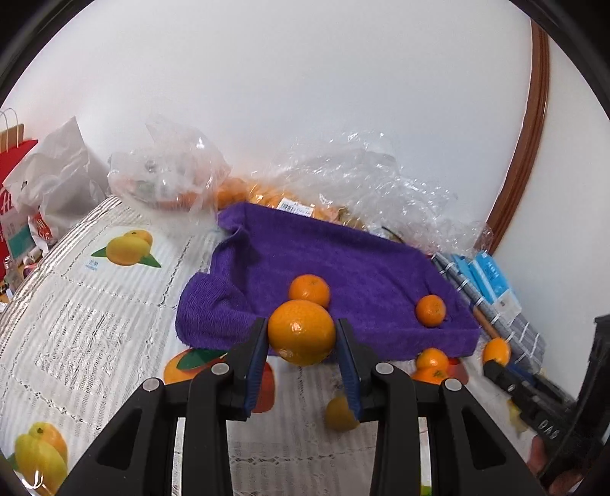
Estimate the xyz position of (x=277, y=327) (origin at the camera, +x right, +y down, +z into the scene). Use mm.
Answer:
(-11, 29, 105)

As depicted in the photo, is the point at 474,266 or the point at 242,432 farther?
the point at 474,266

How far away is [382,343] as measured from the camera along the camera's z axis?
0.193 metres

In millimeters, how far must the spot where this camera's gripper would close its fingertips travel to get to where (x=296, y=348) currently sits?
29

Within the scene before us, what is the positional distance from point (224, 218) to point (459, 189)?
59.6cm

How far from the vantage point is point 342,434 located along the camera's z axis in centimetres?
13.7

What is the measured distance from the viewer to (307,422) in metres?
0.140

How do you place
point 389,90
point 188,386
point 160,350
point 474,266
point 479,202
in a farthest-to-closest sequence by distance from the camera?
point 479,202 → point 474,266 → point 389,90 → point 160,350 → point 188,386

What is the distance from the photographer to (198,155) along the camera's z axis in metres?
0.216

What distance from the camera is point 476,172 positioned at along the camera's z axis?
48.8cm

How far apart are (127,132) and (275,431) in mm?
561

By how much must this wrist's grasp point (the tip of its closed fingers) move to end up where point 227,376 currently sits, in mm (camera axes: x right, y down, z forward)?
(-25, 3, -59)

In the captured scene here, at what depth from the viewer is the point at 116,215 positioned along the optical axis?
24.8cm

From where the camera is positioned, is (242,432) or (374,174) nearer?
(242,432)

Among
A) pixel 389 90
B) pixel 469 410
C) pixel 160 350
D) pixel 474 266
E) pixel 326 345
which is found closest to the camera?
pixel 469 410

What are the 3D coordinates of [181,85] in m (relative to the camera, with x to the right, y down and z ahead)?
(-0.232, -0.347, 0.308)

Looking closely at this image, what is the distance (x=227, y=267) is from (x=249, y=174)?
284 millimetres

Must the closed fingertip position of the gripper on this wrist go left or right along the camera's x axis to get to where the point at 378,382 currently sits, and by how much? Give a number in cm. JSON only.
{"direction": "right", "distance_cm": 2.7}

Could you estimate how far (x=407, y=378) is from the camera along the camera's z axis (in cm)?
6.8

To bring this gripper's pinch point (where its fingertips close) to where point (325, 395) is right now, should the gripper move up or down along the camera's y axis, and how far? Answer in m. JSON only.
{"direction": "down", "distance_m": 0.067}

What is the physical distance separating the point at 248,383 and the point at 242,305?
107 mm

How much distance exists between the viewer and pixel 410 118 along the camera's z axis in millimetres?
404

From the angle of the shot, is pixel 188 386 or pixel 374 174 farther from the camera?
pixel 374 174

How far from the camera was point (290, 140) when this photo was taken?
1.340ft

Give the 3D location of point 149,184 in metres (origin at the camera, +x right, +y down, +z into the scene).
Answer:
(-0.173, -0.091, 0.215)

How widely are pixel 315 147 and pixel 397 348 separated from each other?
385 mm

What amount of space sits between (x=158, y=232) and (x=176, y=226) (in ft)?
0.097
